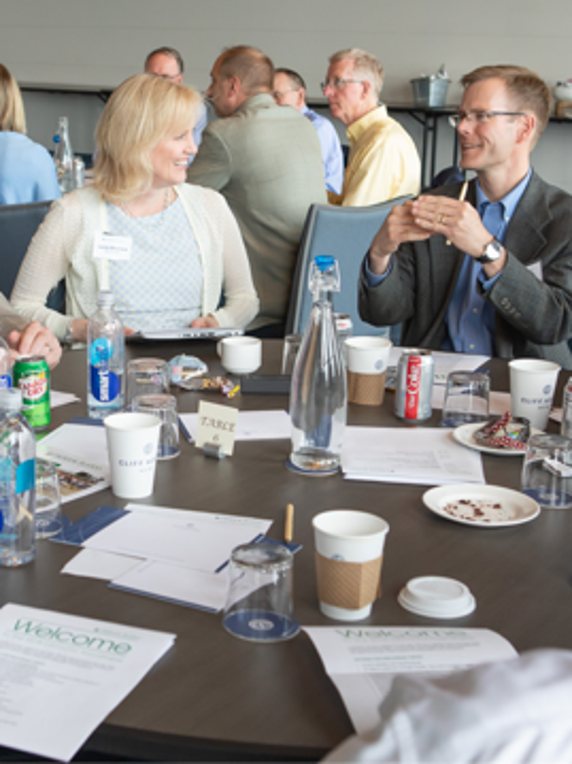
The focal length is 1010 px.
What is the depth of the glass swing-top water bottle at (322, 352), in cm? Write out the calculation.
Endpoints: (322, 255), (316, 474)
Real size ~ 38.9 cm
Size in the image = sqrt((322 - 316)**2 + (474 - 255)**2) = 219 px
Depth = focal length * real size / size in the image = 1010 * 38.9 / 219 = 179.4 cm
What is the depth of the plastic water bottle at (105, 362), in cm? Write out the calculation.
Endpoints: (103, 290), (103, 419)
Real size ~ 25.6 cm
Size in the image = 419 - 290 = 129 px
Depth = focal length * real size / size in the image = 1010 * 25.6 / 129 = 200.4 cm
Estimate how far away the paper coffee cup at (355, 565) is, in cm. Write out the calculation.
Endpoints: (350, 509), (350, 621)
Real size ~ 13.5 cm
Size in the image = 621 - 509 = 112 px
Depth = focal length * real size / size in the image = 1010 * 13.5 / 112 = 121.7 cm
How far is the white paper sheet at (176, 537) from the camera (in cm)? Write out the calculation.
Endpoints: (83, 544), (270, 521)
Real size ~ 27.3 cm
Size in the image = sqrt((270 - 83)**2 + (544 - 521)**2) = 188 px
Depth = focal length * real size / size in the image = 1010 * 27.3 / 188 = 146.7 cm
